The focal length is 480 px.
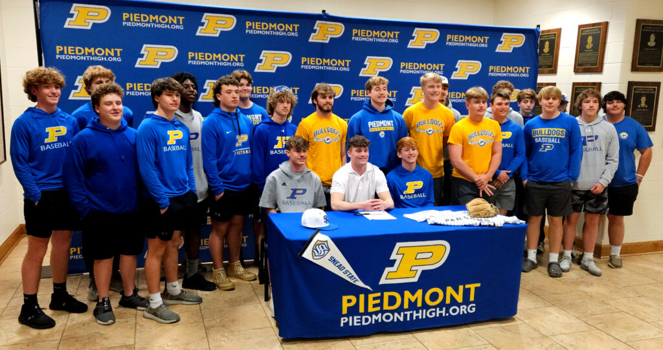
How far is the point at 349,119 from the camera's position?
4.31m

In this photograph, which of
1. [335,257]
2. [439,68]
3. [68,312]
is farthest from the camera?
[439,68]

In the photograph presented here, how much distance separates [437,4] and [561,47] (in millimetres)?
1891

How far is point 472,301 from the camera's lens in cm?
321

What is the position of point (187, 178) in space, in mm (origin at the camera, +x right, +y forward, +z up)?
(-1003, 3365, -23)

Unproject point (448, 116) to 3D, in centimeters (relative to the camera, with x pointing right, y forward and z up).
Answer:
(99, 411, 50)

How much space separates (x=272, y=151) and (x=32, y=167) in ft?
5.55

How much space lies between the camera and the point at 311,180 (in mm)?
3635

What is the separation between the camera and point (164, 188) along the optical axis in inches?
125

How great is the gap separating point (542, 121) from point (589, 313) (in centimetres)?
165

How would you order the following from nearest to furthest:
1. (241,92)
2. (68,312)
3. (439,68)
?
1. (68,312)
2. (241,92)
3. (439,68)

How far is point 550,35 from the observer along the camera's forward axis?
5.65 metres

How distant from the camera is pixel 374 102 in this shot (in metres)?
3.95

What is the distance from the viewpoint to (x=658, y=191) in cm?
499

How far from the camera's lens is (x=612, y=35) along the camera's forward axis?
4750 millimetres

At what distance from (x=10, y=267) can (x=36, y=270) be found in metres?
1.48

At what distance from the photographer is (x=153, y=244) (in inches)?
129

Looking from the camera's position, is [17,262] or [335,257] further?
[17,262]

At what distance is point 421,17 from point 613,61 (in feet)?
8.75

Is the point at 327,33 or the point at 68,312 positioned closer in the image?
the point at 68,312

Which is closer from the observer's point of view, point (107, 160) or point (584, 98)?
point (107, 160)

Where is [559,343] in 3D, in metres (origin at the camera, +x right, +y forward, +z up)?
(1.44, 3.06, -1.06)

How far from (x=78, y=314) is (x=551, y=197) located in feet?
12.9
